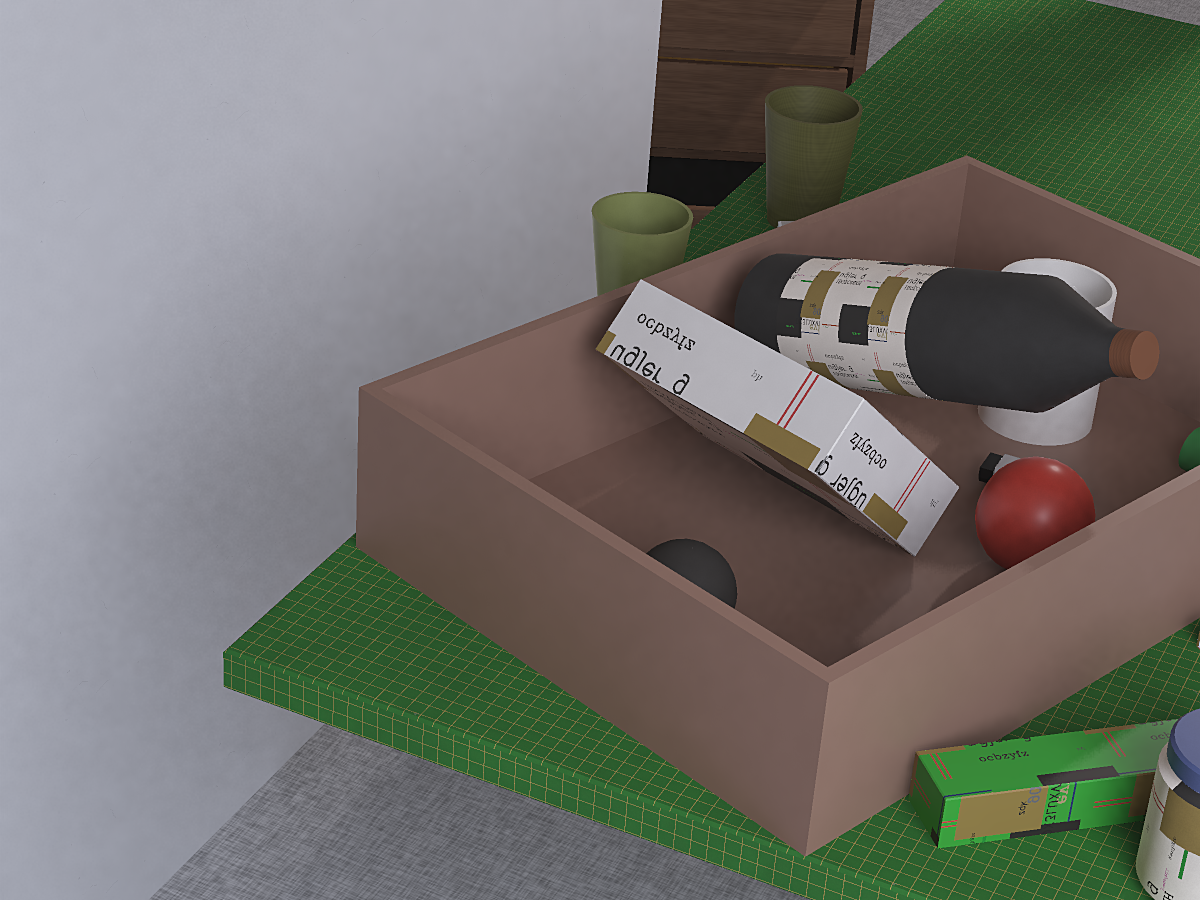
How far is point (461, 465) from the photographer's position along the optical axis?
5.147 feet

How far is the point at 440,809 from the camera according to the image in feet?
8.166

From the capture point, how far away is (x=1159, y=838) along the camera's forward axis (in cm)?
140.9

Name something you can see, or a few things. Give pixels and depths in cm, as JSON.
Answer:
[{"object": "cup", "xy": [637, 237], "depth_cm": 189.7}]

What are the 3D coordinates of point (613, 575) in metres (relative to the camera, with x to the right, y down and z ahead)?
(0.008, 0.073, 1.492)

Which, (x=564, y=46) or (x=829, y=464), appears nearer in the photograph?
(x=829, y=464)

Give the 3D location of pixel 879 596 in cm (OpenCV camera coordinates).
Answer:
(18.1, 9.5, 166.9)

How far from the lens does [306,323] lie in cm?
231.8

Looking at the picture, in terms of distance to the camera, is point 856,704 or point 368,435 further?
point 368,435

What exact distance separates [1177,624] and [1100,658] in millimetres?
85

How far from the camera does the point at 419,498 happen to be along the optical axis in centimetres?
161.3

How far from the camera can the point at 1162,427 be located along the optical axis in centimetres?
188.4

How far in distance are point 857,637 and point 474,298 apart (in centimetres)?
108.5

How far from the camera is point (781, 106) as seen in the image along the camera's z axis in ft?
6.976

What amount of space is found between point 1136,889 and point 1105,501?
0.411m

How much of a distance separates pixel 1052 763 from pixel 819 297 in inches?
15.58

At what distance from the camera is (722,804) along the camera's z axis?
58.27 inches

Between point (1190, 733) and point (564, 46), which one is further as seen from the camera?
point (564, 46)
